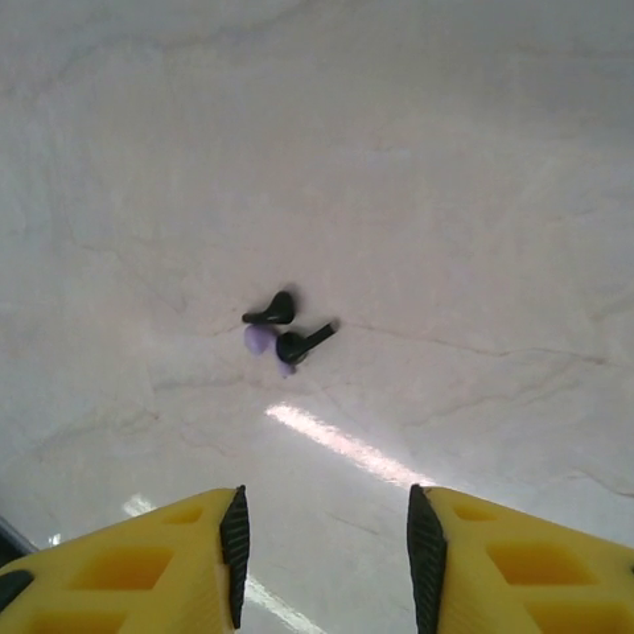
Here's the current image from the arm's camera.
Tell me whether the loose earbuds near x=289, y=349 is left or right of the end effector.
Left
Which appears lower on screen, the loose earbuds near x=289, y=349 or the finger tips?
The finger tips
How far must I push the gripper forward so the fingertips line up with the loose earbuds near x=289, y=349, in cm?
15.3 cm
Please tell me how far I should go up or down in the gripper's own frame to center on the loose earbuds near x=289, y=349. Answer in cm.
5.3 cm down
